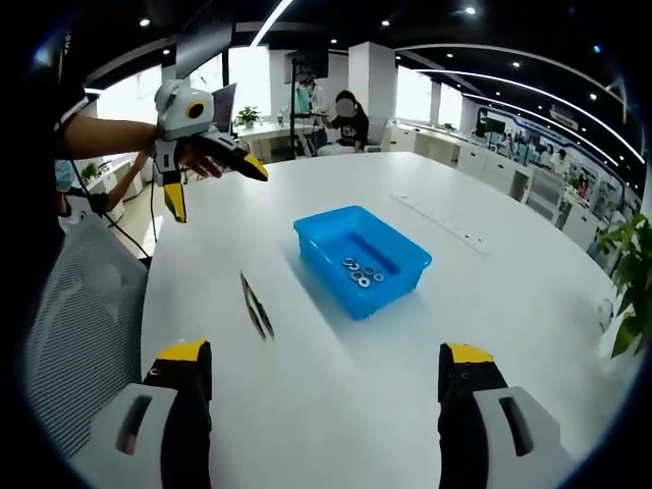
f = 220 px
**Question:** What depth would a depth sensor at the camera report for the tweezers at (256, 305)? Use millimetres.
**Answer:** The camera is 252 mm from the tweezers at (256, 305).

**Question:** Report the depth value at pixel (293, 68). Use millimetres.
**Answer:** Maybe 1384 mm.

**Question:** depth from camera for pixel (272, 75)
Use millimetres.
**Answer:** 2803 mm, roughly.

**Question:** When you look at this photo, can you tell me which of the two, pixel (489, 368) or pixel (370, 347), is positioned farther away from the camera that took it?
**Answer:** That would be pixel (370, 347).

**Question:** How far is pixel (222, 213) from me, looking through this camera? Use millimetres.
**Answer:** 450 mm.

